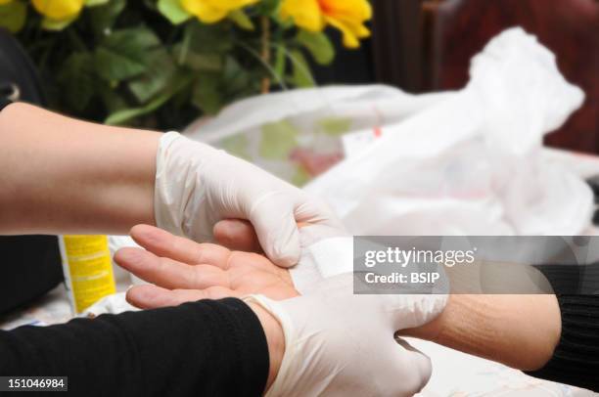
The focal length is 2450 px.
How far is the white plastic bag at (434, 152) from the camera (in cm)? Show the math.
Opposite edges: (190, 134), (584, 99)
Real span ≈ 33.5 cm
Span in pixels = sqrt((584 - 190)^2 + (134 - 99)^2) = 396 px
Distance = focal length * real span / span in pixels = 2450 * 33.5 / 396 = 207.3 cm
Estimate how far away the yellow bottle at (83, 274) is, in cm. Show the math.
Opposite edges: (71, 234), (83, 312)
Real span ≈ 6.1 cm
Span in pixels = sqrt((83 - 71)^2 + (312 - 234)^2) = 79 px
Distance = focal length * real span / span in pixels = 2450 * 6.1 / 79 = 189.2 cm
